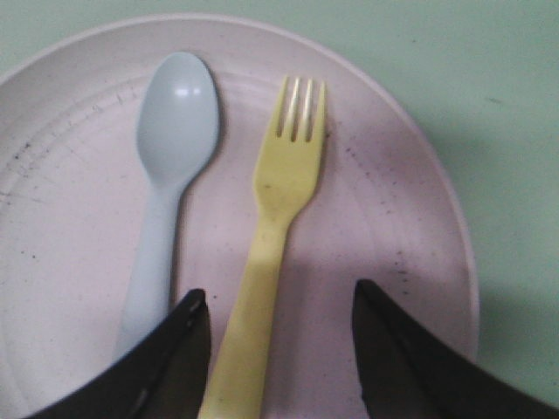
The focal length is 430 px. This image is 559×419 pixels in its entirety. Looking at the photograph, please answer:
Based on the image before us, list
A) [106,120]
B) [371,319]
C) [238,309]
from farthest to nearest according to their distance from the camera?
[106,120]
[238,309]
[371,319]

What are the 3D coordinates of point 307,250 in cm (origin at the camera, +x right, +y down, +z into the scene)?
(1.2, 2.1, 17.4)

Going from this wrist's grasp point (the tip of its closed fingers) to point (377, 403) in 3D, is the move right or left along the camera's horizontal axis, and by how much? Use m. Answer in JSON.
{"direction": "right", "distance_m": 0.019}

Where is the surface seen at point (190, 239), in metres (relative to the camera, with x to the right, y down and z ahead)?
(-0.035, 0.016, 0.173)

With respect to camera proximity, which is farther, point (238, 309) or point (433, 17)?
point (433, 17)

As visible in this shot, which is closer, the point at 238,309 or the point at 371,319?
the point at 371,319

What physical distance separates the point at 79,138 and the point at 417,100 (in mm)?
146

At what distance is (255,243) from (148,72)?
0.086m

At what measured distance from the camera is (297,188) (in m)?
0.171

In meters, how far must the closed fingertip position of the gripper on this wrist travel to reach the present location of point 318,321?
0.055

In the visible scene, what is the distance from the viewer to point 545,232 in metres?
0.177

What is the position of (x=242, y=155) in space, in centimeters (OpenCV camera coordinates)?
(-1.5, -1.8, 18.1)

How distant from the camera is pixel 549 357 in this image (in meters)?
0.167

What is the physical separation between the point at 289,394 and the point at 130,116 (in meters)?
0.127

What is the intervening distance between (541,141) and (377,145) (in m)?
0.073

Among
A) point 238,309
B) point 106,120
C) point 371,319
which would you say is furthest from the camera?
point 106,120

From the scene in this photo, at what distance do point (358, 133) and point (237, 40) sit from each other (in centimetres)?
6.3

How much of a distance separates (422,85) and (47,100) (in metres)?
0.160

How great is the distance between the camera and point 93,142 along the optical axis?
0.597ft

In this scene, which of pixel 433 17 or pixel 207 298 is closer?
pixel 207 298

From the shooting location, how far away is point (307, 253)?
6.82 inches

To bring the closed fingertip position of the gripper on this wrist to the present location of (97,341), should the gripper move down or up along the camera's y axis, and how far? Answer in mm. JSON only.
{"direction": "down", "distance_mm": 22}

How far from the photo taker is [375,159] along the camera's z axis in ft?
0.575

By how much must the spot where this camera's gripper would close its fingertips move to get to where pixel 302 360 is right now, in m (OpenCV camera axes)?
(0.007, 0.029, 0.048)

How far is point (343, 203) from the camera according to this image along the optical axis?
0.584 ft

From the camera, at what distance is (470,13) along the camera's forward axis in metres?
0.196

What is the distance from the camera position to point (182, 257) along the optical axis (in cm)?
17.2
